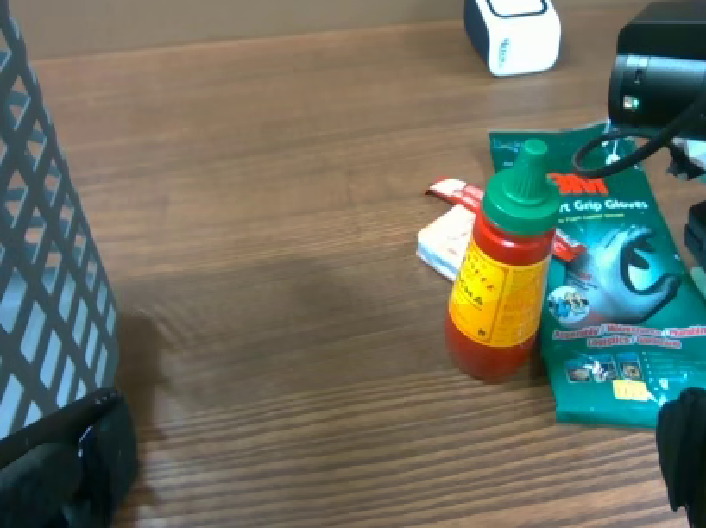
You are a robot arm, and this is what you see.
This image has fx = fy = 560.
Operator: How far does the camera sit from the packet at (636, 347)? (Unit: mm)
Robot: 385
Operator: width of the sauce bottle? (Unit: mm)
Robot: 47
